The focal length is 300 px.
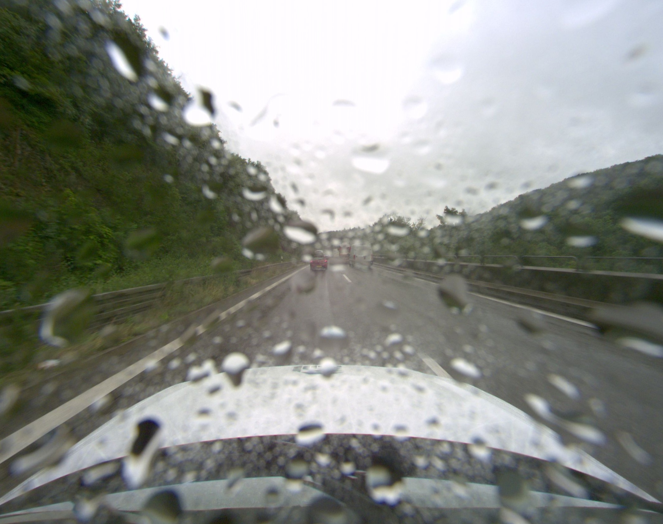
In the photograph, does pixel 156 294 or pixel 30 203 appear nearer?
pixel 156 294

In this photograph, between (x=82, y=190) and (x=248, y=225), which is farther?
(x=248, y=225)

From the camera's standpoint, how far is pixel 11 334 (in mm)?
3479

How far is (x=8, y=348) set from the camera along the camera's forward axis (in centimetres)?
339

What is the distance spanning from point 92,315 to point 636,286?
11.1 metres

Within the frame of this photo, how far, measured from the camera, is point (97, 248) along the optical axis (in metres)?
10.2

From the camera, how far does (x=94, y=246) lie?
33.2 feet

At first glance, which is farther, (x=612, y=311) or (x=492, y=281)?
(x=492, y=281)

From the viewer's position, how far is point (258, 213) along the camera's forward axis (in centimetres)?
5057

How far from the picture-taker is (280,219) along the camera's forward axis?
76.9 metres

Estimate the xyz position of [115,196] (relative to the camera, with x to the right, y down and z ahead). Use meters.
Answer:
(-10.28, -3.05, 13.43)

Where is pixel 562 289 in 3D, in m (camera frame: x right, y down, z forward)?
(6.63, 0.78, 9.13)

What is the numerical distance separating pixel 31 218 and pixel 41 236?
635 millimetres

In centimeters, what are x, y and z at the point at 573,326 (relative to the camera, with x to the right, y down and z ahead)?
(475, 124, 627)

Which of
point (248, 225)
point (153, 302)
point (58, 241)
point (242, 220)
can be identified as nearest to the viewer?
point (153, 302)

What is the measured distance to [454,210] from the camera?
38.1 metres

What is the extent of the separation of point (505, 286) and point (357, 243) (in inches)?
742

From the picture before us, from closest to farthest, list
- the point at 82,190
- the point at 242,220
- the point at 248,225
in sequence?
the point at 82,190, the point at 242,220, the point at 248,225

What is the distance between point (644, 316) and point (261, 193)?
161ft

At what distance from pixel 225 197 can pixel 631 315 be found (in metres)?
37.6

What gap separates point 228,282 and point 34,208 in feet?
20.1

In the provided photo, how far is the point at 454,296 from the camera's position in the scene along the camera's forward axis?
10288mm

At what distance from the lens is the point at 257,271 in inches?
688
